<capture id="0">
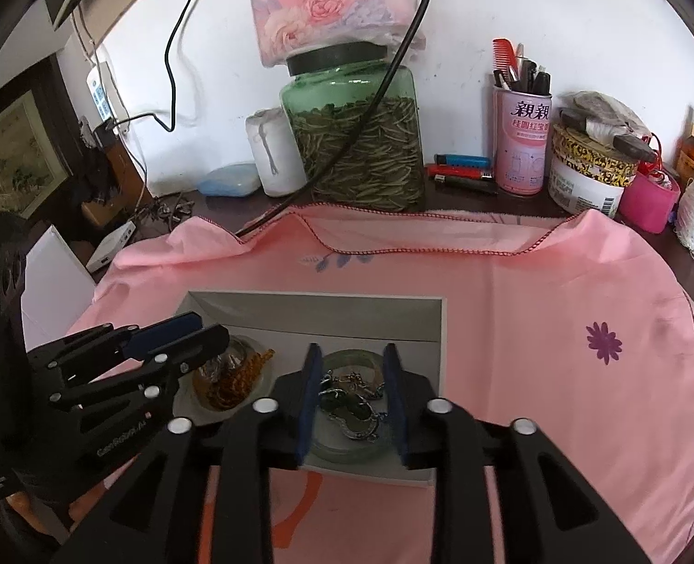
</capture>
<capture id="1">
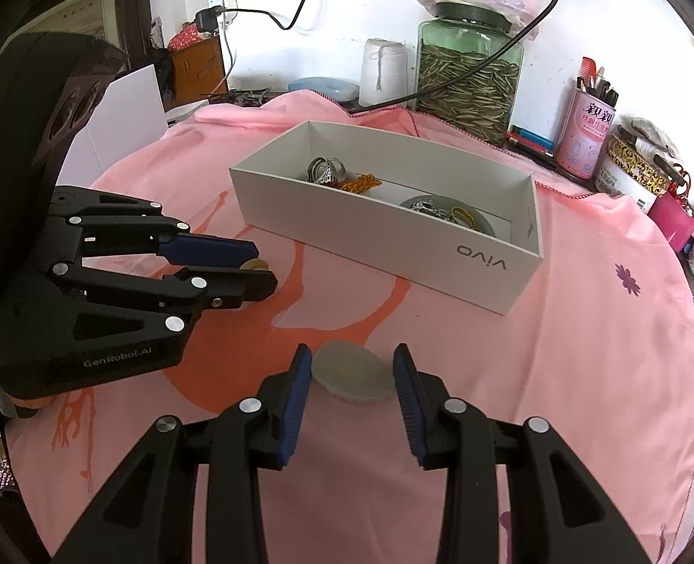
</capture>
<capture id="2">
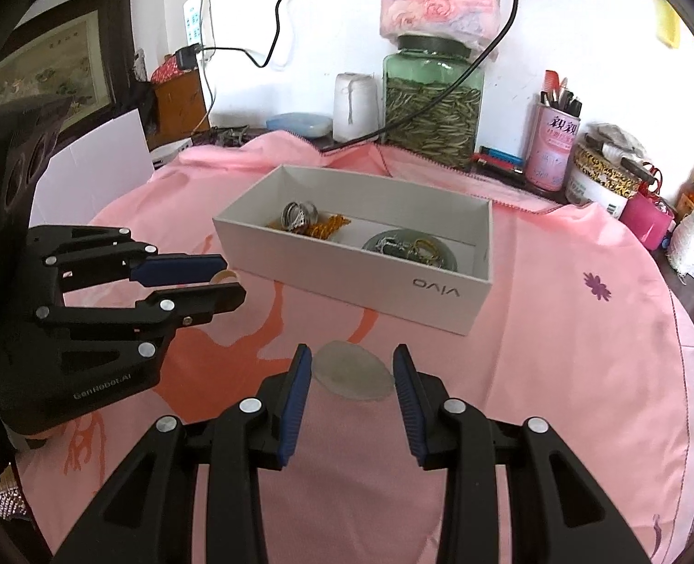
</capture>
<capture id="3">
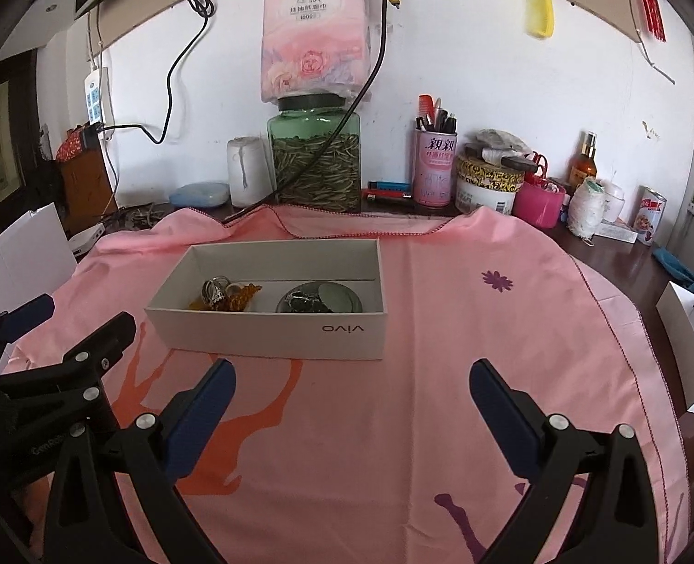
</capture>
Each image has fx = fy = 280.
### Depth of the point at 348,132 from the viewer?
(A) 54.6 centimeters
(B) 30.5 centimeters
B

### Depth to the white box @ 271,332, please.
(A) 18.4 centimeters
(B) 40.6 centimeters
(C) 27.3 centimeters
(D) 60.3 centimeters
A

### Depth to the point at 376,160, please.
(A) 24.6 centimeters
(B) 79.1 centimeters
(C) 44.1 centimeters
C

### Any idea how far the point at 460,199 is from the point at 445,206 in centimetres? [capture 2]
1.4 centimeters

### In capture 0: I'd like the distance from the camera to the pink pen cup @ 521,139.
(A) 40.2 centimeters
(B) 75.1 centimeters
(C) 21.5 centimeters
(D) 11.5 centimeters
C

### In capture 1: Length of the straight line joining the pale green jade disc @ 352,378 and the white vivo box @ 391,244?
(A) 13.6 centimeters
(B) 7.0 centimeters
B

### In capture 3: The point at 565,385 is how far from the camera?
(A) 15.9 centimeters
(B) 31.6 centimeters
A

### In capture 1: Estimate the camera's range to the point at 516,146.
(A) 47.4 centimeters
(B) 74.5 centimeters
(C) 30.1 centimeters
C

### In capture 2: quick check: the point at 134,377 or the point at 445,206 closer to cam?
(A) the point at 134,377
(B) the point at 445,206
A

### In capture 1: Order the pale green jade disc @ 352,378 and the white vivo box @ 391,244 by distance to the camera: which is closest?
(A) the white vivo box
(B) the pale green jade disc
B

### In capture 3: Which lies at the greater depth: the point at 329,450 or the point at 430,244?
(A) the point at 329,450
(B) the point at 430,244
B

